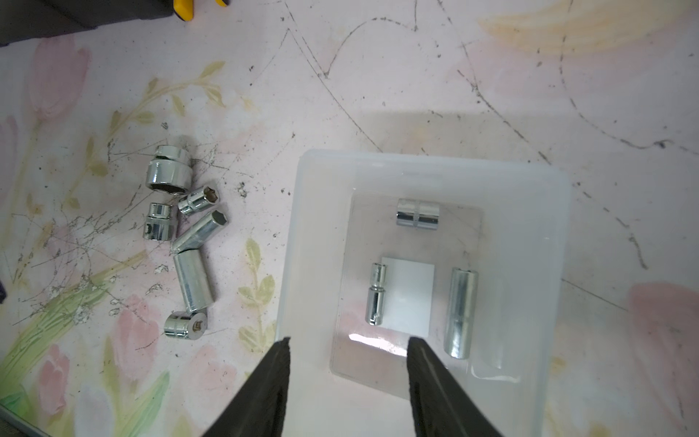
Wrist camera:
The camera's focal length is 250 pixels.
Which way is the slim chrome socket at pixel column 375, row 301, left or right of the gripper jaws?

right

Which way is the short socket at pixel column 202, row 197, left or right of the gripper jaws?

left

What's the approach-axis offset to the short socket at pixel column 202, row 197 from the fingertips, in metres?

0.124 metres

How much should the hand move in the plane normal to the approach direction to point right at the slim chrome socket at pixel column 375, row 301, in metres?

0.019 metres to the right, 0.042 metres down

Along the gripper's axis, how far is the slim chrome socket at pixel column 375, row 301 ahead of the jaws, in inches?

2.6 inches

